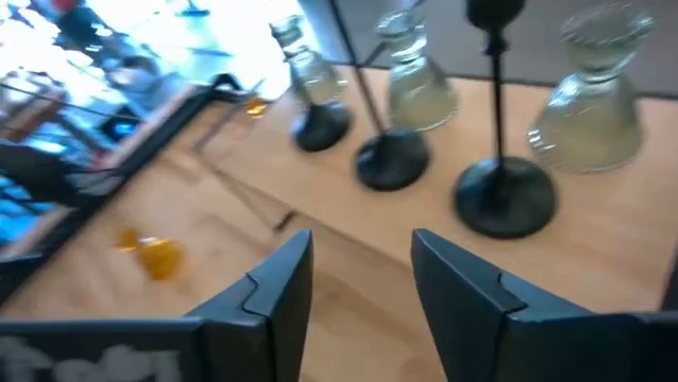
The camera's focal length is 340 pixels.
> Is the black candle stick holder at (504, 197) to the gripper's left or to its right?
right
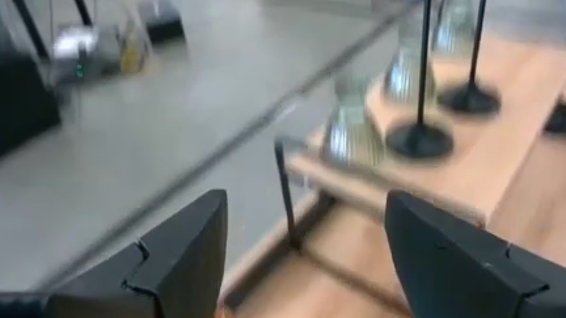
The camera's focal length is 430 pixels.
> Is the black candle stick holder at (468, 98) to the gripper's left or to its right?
right
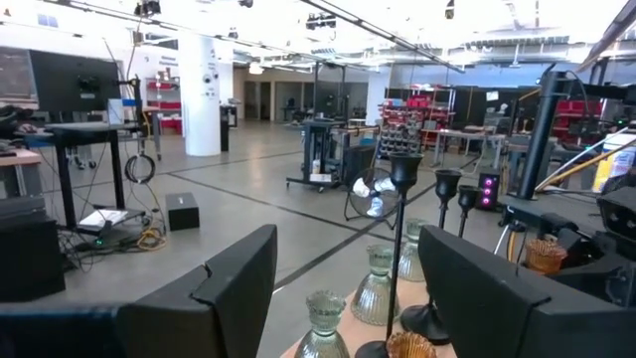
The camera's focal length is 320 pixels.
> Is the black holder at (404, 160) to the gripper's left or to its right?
right
